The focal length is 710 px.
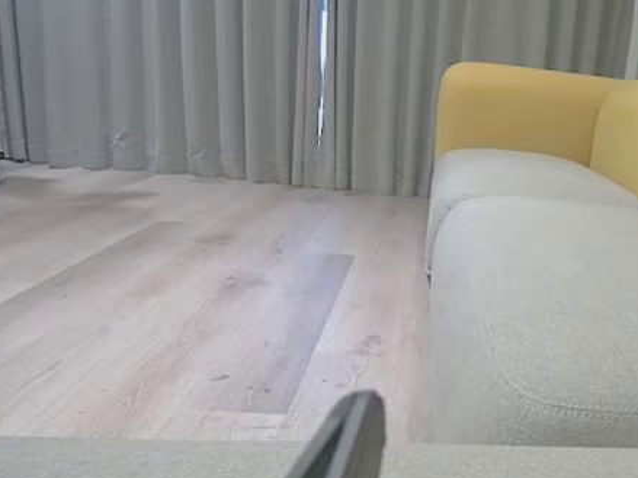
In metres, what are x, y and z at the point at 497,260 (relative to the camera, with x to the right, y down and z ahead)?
(0.245, 0.026, 0.979)

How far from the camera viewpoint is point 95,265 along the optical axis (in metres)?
2.186

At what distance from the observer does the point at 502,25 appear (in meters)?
3.502

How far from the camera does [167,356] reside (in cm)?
153.2

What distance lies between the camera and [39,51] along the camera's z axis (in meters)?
3.825

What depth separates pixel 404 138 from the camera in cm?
366.8

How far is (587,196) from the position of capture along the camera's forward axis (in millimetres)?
1651

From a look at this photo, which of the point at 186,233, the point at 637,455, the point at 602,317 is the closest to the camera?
the point at 637,455

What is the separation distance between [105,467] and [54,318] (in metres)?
1.404

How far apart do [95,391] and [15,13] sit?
288.1 centimetres

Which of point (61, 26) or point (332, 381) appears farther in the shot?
point (61, 26)

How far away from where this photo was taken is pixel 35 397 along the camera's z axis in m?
1.354

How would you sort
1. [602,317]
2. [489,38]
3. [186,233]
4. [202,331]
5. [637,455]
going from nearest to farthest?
[637,455] < [602,317] < [202,331] < [186,233] < [489,38]

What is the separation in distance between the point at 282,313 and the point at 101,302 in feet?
1.350

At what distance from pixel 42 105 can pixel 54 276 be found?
2024 mm

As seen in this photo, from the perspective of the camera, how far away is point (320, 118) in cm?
372.4

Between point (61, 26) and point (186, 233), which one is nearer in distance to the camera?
point (186, 233)

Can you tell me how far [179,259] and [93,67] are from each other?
1839 mm

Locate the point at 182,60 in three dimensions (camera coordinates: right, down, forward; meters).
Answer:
(-0.588, -0.806, 3.731)

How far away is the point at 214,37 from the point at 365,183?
93.9cm

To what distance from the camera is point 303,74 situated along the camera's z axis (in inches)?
145.31

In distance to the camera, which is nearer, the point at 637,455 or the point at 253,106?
the point at 637,455

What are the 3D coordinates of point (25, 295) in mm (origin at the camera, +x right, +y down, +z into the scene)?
(-668, 145, 1901)
